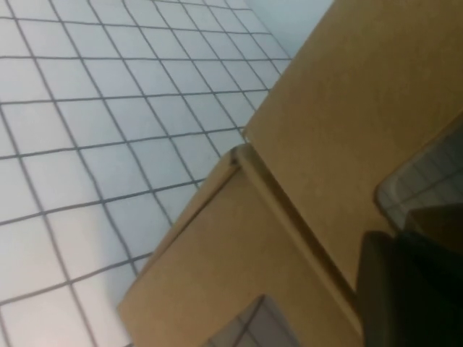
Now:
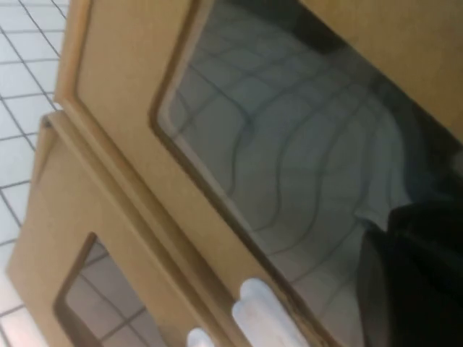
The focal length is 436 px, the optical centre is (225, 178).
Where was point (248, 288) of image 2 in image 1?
out of view
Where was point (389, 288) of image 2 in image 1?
on the gripper
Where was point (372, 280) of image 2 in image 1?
on the gripper
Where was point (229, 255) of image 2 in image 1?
out of view
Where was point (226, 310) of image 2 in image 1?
out of view
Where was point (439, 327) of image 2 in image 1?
on the gripper
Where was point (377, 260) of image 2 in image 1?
on the gripper
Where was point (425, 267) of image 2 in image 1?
on the gripper
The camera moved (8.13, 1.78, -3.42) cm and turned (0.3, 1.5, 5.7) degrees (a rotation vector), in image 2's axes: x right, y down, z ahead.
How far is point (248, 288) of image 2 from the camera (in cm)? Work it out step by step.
Match in image 1: out of view, so can't triangulate
Depth by eye ~ 15.8 cm
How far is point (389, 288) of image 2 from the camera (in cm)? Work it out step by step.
Match in image 1: it moves with the camera, so can't triangulate
Depth by eye ~ 8.7 cm
